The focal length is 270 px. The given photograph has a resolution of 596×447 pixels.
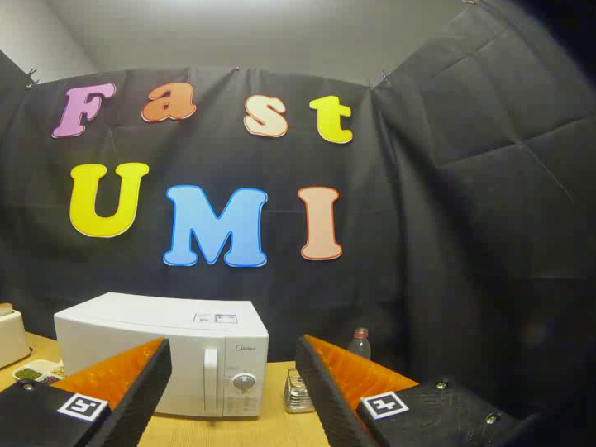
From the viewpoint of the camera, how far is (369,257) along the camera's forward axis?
961 millimetres

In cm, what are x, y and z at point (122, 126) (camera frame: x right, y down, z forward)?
(-66.3, -46.1, 84.0)

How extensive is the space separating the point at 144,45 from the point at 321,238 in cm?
195.3

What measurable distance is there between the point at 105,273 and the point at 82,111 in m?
0.807

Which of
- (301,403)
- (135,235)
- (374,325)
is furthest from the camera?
(374,325)

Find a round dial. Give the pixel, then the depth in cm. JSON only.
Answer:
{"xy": [242, 382], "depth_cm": 38.0}

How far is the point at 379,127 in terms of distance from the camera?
42.40 inches

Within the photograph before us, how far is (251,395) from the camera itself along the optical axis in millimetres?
388

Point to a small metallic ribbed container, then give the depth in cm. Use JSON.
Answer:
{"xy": [298, 392], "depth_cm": 44.5}

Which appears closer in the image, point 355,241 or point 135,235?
point 135,235

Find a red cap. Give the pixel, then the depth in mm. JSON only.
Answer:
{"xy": [361, 334], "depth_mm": 531}

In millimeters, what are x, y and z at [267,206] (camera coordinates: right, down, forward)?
(-104, -69, 926)

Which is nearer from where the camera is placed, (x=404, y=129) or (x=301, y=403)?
(x=301, y=403)

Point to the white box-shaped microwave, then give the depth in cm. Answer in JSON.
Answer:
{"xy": [186, 375], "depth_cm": 36.4}

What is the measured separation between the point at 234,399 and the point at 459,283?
76.8 cm

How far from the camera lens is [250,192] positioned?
36.20 inches

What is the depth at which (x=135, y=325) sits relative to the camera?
0.363 metres

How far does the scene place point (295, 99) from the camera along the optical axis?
1060 mm

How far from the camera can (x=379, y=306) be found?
3.047ft

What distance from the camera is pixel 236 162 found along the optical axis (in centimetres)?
93.0

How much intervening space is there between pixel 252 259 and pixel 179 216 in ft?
0.966
